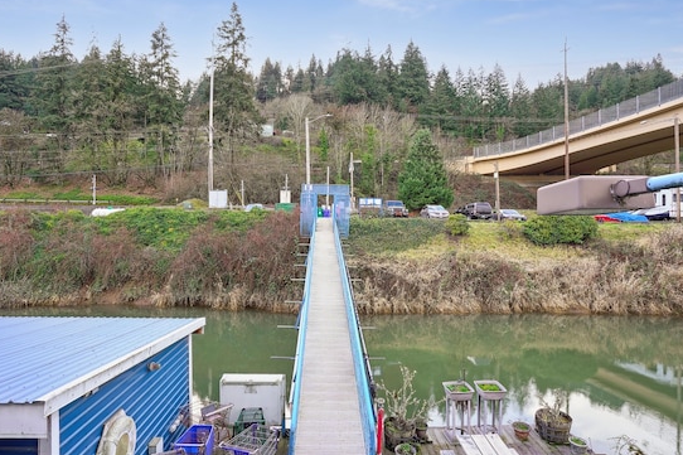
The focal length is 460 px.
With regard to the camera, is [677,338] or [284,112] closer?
[677,338]

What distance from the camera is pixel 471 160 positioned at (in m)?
45.0

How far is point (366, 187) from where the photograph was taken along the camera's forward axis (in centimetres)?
4058

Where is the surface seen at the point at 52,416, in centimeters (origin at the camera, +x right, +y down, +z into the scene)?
(-268, 175, 411)

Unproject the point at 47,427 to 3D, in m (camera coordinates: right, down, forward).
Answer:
(-2.63, 1.79, 3.95)

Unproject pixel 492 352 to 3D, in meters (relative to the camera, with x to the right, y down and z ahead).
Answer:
(5.13, 4.26, 15.66)

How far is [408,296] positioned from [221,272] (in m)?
8.93

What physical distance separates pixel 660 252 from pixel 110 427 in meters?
24.2

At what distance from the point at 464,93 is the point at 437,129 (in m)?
19.8

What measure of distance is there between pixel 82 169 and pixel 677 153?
43.0 metres

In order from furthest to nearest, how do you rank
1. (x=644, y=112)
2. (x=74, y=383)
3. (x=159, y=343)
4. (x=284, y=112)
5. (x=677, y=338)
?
(x=284, y=112), (x=644, y=112), (x=677, y=338), (x=159, y=343), (x=74, y=383)

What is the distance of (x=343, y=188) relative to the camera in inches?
896

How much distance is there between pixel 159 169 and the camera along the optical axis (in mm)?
40363

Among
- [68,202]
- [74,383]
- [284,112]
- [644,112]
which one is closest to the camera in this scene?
[74,383]

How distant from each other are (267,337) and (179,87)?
3698cm

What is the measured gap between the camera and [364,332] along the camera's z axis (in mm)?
17789

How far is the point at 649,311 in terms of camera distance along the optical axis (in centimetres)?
2024

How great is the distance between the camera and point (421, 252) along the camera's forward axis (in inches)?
888

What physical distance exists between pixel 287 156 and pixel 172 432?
38055 millimetres

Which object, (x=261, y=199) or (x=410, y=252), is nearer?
(x=410, y=252)

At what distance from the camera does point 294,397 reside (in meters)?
6.63

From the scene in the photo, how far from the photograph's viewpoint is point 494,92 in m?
66.3

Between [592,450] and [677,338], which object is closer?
[592,450]
